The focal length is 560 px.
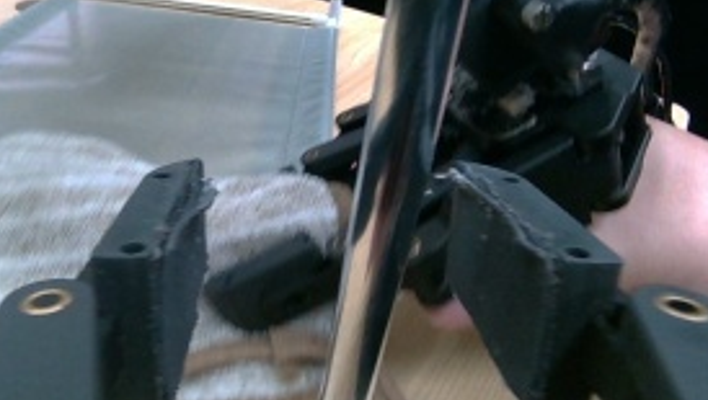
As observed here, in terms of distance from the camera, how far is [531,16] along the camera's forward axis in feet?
0.422

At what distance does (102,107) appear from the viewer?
0.336 meters

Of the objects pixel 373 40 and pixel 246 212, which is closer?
pixel 246 212

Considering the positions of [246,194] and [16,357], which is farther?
[246,194]

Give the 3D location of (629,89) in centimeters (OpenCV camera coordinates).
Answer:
(7.1, -2.9, 15.5)

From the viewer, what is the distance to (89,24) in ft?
1.488

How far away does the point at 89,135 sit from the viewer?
30.6 centimetres

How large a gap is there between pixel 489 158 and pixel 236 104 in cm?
24.6

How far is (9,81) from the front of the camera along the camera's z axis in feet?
1.121

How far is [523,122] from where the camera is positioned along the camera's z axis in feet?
0.525

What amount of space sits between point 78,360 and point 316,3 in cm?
59.2

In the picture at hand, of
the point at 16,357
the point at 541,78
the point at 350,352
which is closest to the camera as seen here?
the point at 16,357

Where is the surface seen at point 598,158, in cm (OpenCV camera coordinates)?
(6.1, -1.1, 15.2)

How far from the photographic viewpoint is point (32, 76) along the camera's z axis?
0.355 meters

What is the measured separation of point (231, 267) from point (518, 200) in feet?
0.324

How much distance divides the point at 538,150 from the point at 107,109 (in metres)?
0.277

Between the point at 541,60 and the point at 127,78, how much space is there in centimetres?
31.6

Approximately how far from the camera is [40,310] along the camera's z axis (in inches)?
2.40

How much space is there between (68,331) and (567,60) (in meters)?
0.126

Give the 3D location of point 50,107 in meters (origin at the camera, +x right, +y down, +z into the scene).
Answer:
(-0.189, -0.058, 0.324)

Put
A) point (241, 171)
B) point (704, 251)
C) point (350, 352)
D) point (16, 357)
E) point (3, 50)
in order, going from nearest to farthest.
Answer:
1. point (16, 357)
2. point (350, 352)
3. point (704, 251)
4. point (241, 171)
5. point (3, 50)

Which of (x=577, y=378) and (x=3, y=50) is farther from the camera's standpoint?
(x=3, y=50)

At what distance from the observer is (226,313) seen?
0.164 m
